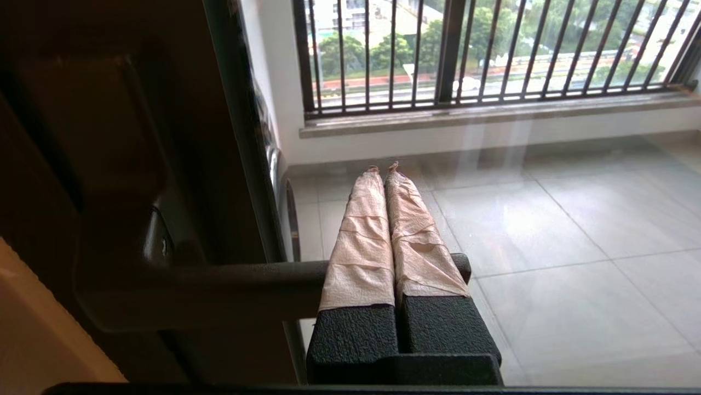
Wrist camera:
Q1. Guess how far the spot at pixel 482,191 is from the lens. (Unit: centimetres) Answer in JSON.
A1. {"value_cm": 186.8}

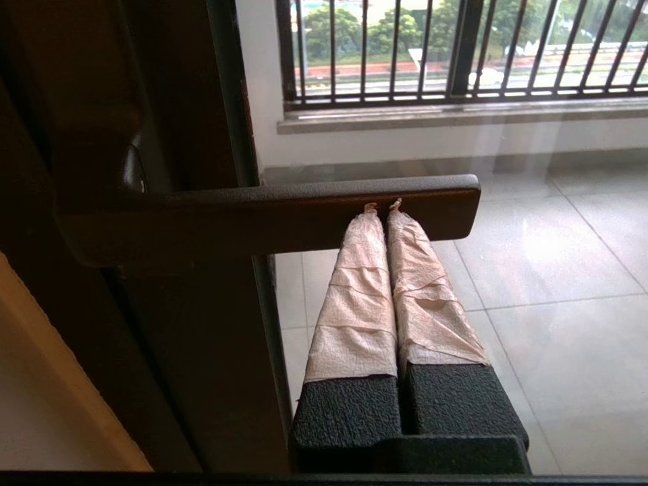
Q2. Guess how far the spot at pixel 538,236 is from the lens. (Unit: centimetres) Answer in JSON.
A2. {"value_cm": 175.4}

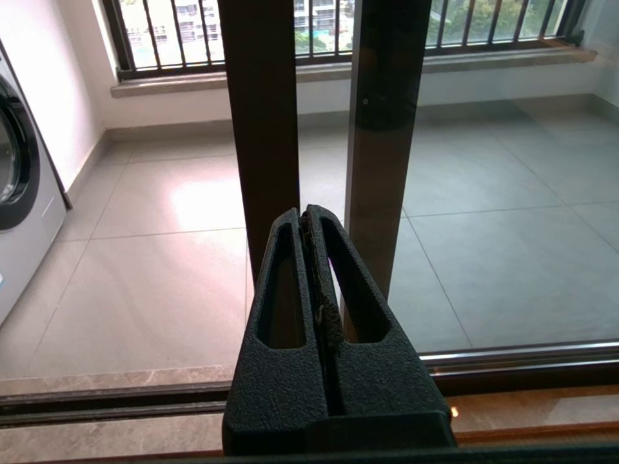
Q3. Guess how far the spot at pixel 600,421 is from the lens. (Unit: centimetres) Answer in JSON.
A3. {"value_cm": 102.4}

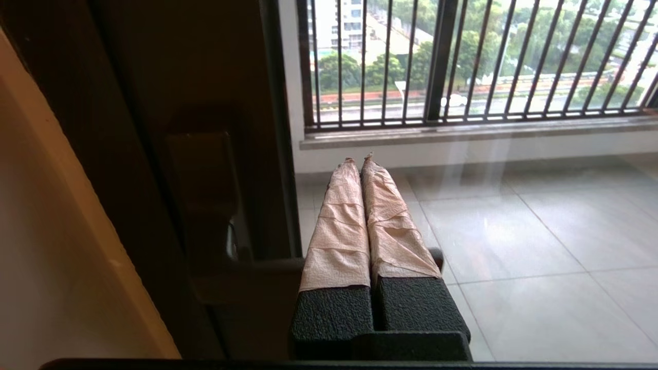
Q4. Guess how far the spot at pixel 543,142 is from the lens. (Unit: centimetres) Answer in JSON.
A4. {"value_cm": 209.2}

